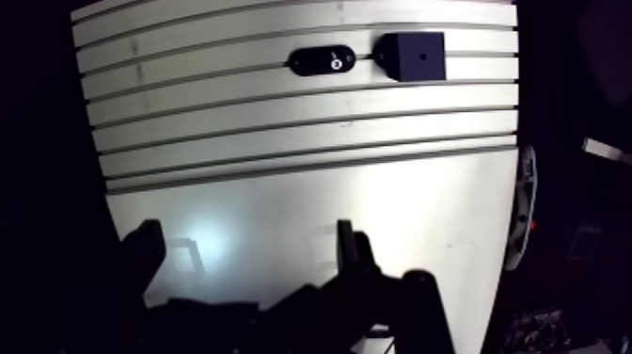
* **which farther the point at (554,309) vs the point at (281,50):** point at (554,309)
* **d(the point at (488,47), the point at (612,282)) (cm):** 288.1
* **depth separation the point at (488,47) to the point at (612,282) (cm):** 158.0
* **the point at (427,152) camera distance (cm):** 62.0
